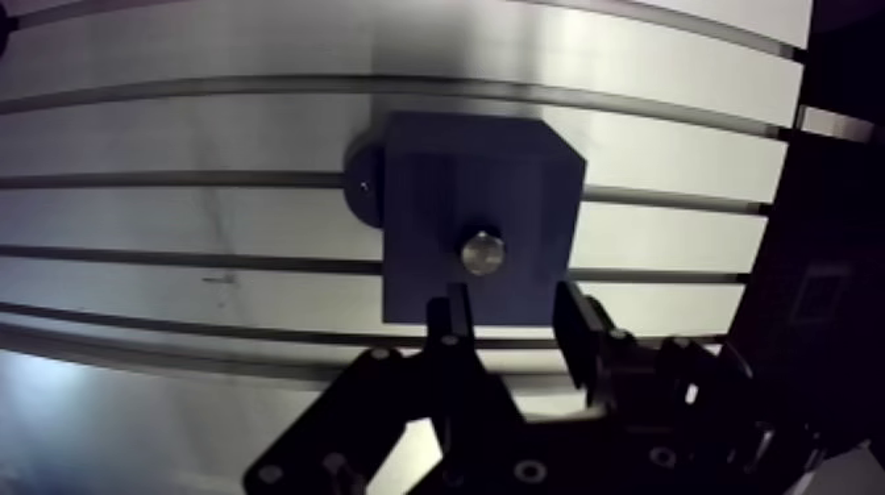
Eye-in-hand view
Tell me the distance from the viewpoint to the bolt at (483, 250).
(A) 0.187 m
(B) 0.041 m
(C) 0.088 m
A

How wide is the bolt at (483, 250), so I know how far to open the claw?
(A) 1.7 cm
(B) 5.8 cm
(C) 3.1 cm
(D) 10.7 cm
A

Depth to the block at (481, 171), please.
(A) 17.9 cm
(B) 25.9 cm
A

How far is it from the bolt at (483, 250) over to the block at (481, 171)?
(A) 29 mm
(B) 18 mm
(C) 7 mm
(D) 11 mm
A

